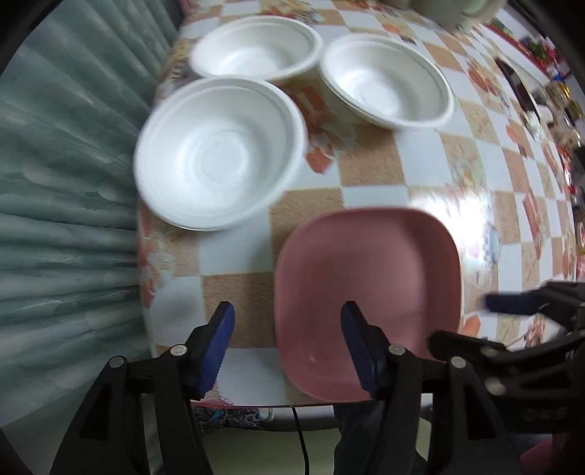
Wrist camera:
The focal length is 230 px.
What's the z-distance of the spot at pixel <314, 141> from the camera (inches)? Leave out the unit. 7.4
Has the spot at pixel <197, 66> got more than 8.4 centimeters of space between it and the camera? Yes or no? yes
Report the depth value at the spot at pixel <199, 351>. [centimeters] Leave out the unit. 7.4
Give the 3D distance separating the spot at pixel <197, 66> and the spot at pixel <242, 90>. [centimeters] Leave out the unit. 6.2
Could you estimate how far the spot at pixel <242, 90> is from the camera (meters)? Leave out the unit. 0.151
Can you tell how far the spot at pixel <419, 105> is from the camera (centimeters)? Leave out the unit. 17.2
